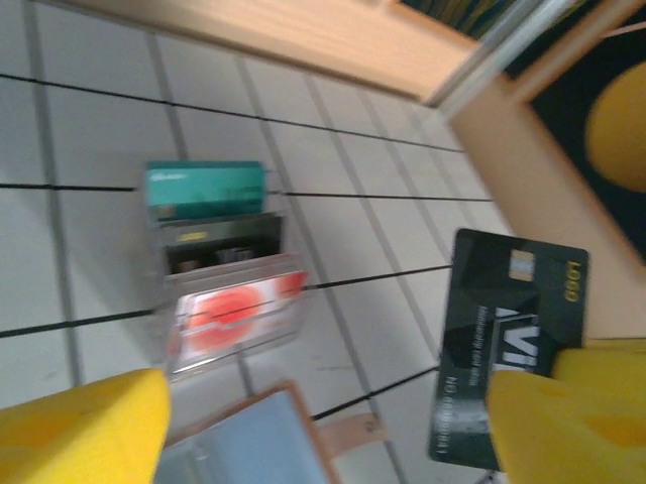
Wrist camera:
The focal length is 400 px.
> Image-space vertical direction needed to move the dark card @ [224, 243] onto the black card @ [510, 353]: up or down?
down
> Which horizontal direction does the black card @ [510, 353] take toward the dark card @ [224, 243] in this image, right or left?
left
> Suppose the black card @ [510, 353] doesn't move. Would the dark card @ [224, 243] have to travel farther from the camera or closer to the camera to reach it?
closer
